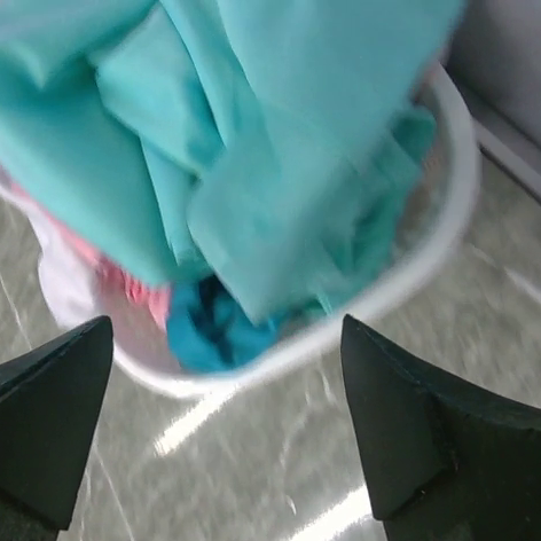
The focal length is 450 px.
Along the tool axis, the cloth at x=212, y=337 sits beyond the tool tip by 0.05 meters.
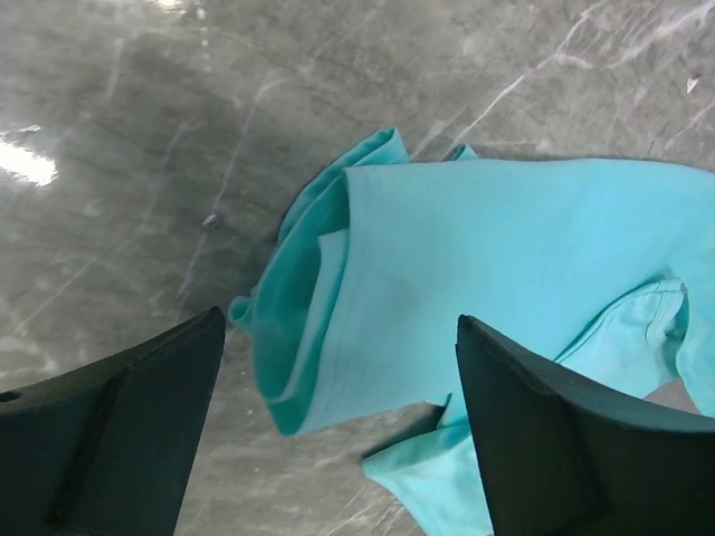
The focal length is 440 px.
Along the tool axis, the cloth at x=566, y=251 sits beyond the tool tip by 0.09 meters.
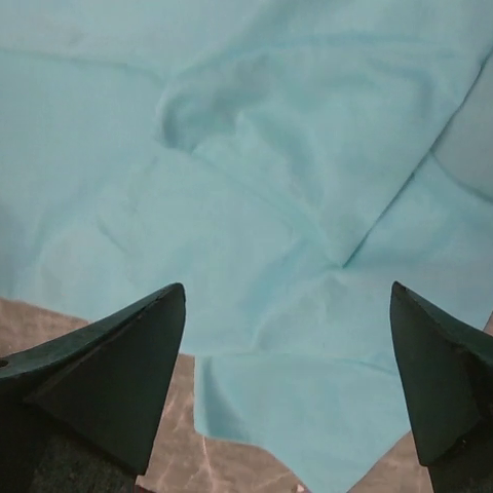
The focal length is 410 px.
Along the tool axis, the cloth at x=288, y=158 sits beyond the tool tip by 0.13 meters.
